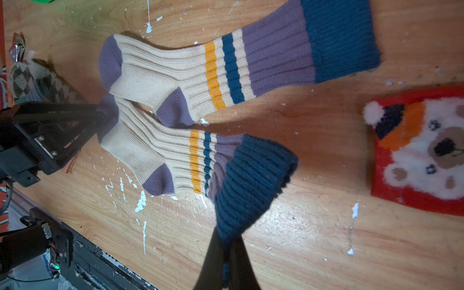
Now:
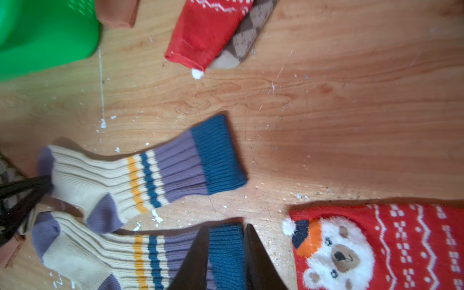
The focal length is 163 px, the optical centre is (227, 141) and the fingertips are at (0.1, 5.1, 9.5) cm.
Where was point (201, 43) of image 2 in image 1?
out of view
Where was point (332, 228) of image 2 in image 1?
[445, 108]
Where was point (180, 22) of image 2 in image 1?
out of view
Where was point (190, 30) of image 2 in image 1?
out of view
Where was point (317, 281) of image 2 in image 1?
[403, 178]
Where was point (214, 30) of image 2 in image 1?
out of view
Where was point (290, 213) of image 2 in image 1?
[376, 99]
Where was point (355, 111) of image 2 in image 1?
out of view
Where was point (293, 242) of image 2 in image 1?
[376, 131]
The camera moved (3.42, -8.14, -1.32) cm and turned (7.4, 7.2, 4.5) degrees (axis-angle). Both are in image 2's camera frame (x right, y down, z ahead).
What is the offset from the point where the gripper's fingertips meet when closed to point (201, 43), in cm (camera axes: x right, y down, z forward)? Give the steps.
Same point in image 1: out of view, so can't triangulate
Depth ≈ 16.4 cm
Right of the camera ≈ -2.6 cm
Down from the camera ≈ -9.3 cm
From the fingertips = (right, down, depth) − fingertips = (-2.6, -9.3, 16.4) − (0.1, 5.1, 9.5) = (-2.7, -14.4, 6.9) cm
Between the fingers? no
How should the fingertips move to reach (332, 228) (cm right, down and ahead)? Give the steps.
Same point in image 1: (445, 108)
Lens distortion: small
With the camera's turn undone = (445, 108) rotated by (-7.4, -7.2, -4.5) degrees = (390, 119)
Shift in y = 119 − 228 = -109 px
Pixels from centre = 119 − 141 = -22 px
Depth = (focal length × move down − pixels from centre × move ahead) / shift = (163 × (-8.14) − (-22) × (-1.32)) / (-109) = (-1326.82 − 29.04) / (-109) = -1355.86 / (-109) = 12.4 cm
Right of the camera ≈ 8.0 cm
Down from the camera ≈ 6.2 cm
From the fingertips = (right, down, depth) − fingertips = (8.0, 6.2, 12.4) − (0.1, 5.1, 9.5) = (7.9, 1.1, 2.9) cm
Between the fingers? no
